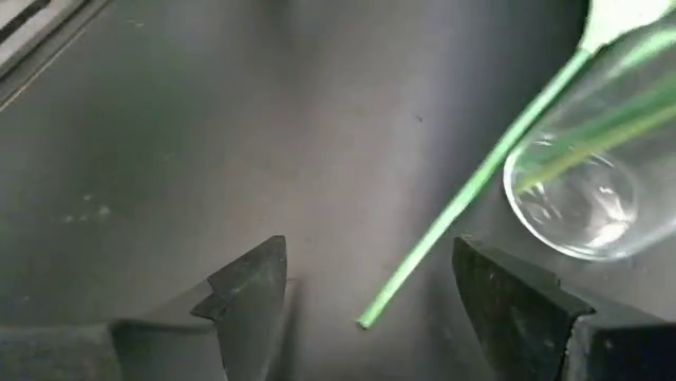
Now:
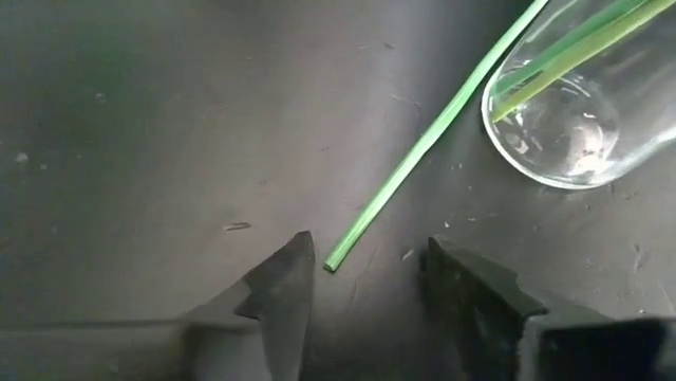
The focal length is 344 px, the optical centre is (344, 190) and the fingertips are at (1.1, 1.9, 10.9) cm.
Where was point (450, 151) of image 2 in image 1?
[475, 220]
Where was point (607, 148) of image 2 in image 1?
[628, 219]
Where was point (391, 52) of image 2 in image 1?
[420, 124]
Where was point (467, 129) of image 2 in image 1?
[490, 200]
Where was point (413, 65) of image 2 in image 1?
[441, 136]
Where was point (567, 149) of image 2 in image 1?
[588, 220]
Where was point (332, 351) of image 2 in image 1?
out of view
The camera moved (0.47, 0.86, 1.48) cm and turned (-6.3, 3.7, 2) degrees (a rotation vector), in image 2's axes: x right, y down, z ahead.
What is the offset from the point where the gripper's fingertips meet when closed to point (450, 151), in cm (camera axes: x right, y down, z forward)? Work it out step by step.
Match in image 1: (475, 220)
Lens distortion: small
With the camera's turn undone = (475, 220) rotated by (6.3, -3.7, -2) degrees = (450, 178)
Disparity in y = 178 - 151 = 27 px
Pixels from centre = 178 - 190 = -12 px
Depth = (focal length · move down - pixels from centre · move ahead) / disparity = (344 · 0.86 - (-12) · 1.48) / 27 = (295.84 - (-17.76)) / 27 = 313.6 / 27 = 11.6 cm
Right of the camera = (x - centre x) · depth / focal length = (450 - 344) · 11.6 / 344 = 3.6 cm
Down from the camera = (y - centre y) · depth / focal length = (151 - 190) · 11.6 / 344 = -1.3 cm
From the fingertips = (right, down, depth) - fingertips = (3.6, -1.3, 11.6) - (1.1, 1.9, 10.9) = (2.5, -3.2, 0.7) cm
Would the fingertips close on that exact spot? no
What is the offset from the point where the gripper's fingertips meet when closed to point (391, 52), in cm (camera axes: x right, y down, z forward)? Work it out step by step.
Match in image 1: (420, 124)
Lens distortion: small
With the camera's turn undone = (420, 124) rotated by (6.3, -3.7, -2) degrees = (396, 83)
Disparity in y = 83 - 52 = 31 px
Pixels from centre = 83 - 190 = -107 px
Depth = (focal length · move down - pixels from centre · move ahead) / disparity = (344 · 0.86 - (-107) · 1.48) / 31 = (295.84 - (-158.36)) / 31 = 454.2 / 31 = 14.7 cm
Right of the camera = (x - centre x) · depth / focal length = (391 - 344) · 14.7 / 344 = 2.0 cm
Down from the camera = (y - centre y) · depth / focal length = (52 - 190) · 14.7 / 344 = -5.9 cm
From the fingertips = (right, down, depth) - fingertips = (2.0, -5.9, 14.7) - (1.1, 1.9, 10.9) = (0.9, -7.8, 3.8) cm
Would the fingertips close on that exact spot? no
